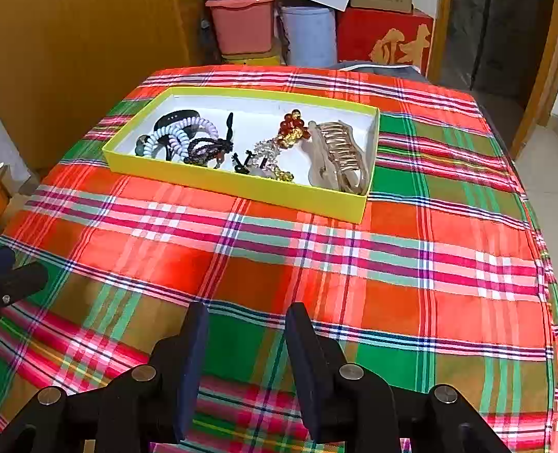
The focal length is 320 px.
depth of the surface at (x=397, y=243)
The surface at (x=397, y=243) sits about 25.3 cm away.
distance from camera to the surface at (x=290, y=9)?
About 89.4 cm.
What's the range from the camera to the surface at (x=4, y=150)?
87.4 cm.
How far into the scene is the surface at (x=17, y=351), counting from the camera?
I'd estimate 18.7 cm.
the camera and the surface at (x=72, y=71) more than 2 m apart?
Nope
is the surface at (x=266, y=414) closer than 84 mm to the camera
Nope
